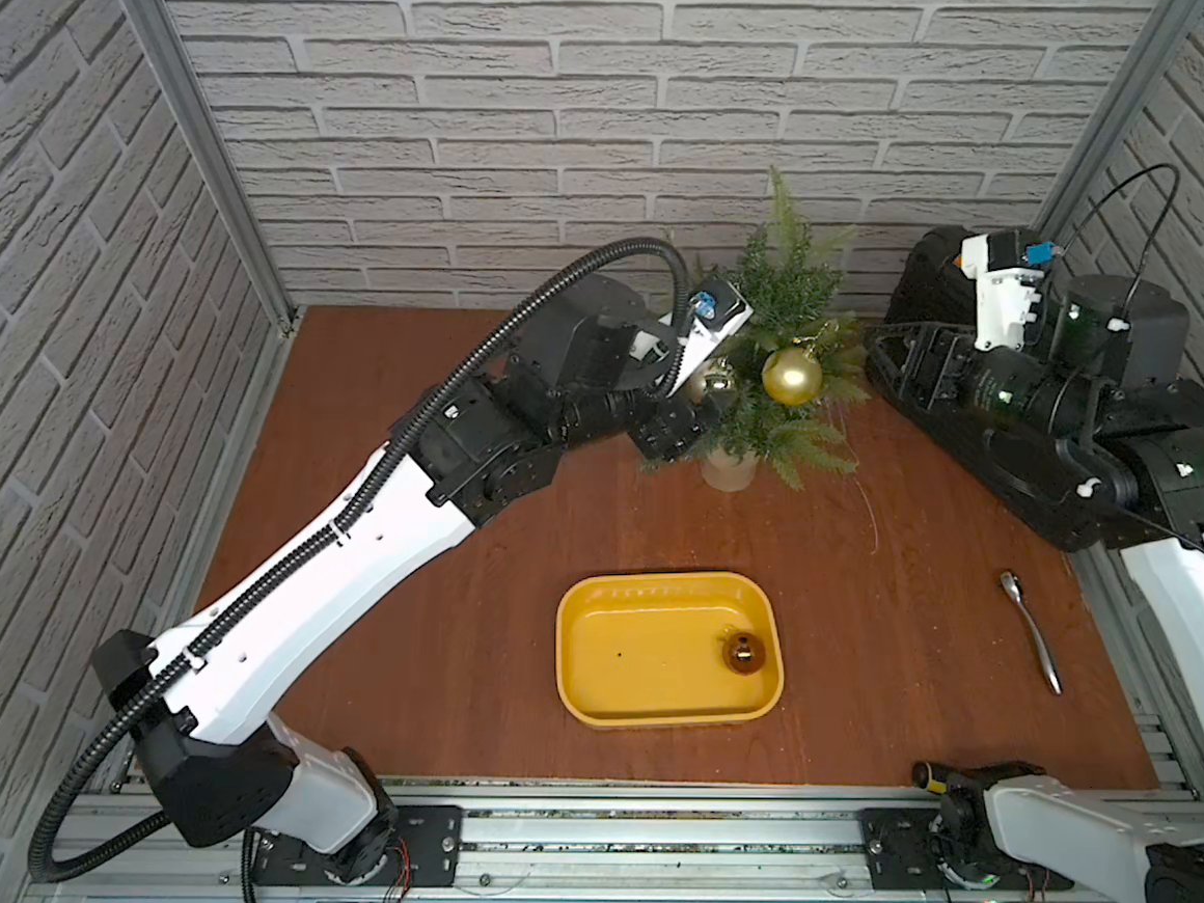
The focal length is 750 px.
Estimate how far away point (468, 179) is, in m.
1.09
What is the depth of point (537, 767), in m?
0.81
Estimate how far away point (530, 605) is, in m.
0.92
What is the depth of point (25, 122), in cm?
70.6
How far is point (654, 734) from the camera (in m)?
0.82
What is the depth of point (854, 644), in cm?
89.7
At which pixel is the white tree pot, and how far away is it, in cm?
(722, 474), 100.3 cm
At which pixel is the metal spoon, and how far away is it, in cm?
(1012, 582), 92.1 cm
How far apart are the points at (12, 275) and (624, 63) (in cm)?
69.6
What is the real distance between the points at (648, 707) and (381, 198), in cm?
78.9
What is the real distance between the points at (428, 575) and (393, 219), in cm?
53.4
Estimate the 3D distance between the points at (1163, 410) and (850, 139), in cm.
66.5
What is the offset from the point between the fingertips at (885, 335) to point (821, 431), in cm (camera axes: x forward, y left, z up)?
16.1, 1.1, -9.4
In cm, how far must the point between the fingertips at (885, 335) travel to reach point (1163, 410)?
22.8
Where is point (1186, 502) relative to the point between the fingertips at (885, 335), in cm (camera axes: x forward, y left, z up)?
-24.1, -8.3, -11.3
